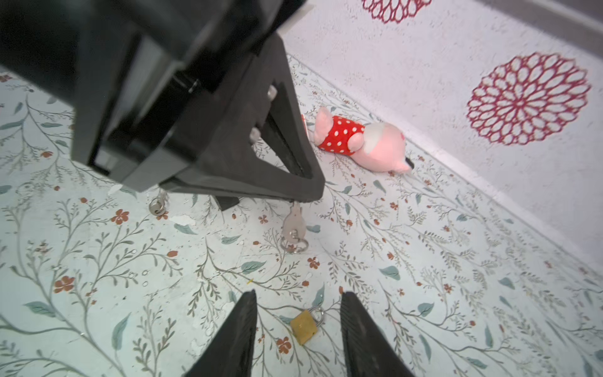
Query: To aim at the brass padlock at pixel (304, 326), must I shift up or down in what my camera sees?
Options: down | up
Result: down
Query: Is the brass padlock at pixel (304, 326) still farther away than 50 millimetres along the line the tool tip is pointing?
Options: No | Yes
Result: Yes
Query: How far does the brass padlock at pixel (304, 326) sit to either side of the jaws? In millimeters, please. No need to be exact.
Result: right by 8 millimetres
